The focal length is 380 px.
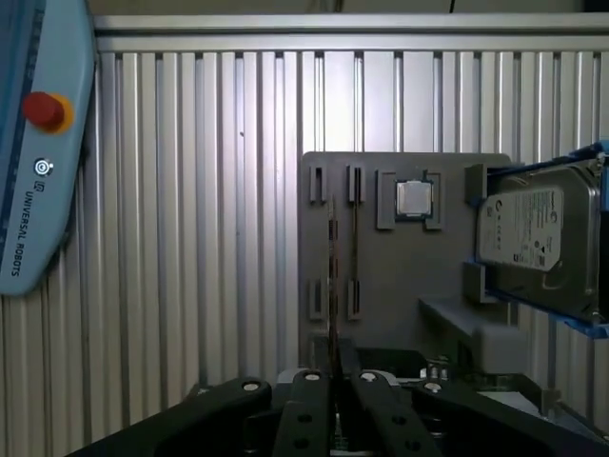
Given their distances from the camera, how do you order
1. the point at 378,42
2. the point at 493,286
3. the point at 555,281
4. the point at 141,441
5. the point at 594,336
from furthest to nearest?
the point at 378,42, the point at 493,286, the point at 555,281, the point at 594,336, the point at 141,441

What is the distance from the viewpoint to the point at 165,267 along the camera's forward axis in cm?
37.5

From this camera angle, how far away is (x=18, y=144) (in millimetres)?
339

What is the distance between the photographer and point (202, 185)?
37.4cm

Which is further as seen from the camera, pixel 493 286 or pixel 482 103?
pixel 482 103

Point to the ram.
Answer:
(332, 287)

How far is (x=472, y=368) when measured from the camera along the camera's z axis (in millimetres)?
317

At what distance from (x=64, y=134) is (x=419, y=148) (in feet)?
1.09

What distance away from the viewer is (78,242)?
0.37 meters

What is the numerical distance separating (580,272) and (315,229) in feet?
0.69

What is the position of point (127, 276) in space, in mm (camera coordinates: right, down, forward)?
(-177, 44, 374)

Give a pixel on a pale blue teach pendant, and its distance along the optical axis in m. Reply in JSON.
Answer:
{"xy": [38, 143], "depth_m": 0.337}

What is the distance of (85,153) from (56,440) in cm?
29.2

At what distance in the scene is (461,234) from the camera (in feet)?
1.20

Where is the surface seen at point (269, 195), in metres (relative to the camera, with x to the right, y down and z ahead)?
(-0.035, -0.037, 0.372)

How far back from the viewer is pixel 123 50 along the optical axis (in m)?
0.36

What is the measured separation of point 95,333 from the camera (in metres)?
0.38

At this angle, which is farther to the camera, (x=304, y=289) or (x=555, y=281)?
(x=304, y=289)

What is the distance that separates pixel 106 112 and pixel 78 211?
0.10 meters
